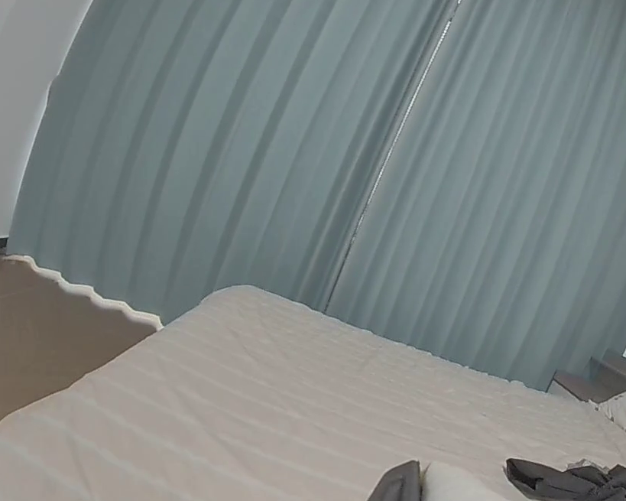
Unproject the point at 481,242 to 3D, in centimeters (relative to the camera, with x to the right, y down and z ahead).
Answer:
(76.4, -3.9, 170.4)

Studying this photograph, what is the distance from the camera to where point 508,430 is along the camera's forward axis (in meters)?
0.958

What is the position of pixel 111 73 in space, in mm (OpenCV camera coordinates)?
(-997, -829, 1793)

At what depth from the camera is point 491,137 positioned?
1.662 metres

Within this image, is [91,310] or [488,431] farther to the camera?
[91,310]

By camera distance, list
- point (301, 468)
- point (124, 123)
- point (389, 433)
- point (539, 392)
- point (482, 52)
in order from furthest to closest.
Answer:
1. point (124, 123)
2. point (482, 52)
3. point (539, 392)
4. point (389, 433)
5. point (301, 468)

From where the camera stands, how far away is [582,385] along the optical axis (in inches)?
66.44

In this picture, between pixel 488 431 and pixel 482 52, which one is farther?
pixel 482 52

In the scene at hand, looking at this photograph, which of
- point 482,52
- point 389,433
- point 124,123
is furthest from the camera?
point 124,123

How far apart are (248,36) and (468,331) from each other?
67.29 inches

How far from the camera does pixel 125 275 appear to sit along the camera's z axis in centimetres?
187.8

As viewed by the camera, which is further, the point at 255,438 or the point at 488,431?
the point at 488,431

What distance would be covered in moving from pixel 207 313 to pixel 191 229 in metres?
0.794

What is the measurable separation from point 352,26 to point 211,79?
675 millimetres

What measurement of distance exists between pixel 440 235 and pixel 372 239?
12.21 inches

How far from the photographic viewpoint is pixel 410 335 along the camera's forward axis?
1.765 metres

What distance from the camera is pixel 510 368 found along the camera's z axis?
1.738 meters

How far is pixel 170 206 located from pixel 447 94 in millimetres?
1354

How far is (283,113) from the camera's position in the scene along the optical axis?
1738 mm

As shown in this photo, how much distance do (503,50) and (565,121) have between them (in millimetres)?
467

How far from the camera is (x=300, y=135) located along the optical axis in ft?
5.704

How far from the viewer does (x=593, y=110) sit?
1.599 m

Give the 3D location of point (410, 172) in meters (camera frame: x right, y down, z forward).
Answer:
(0.424, -0.351, 1.709)
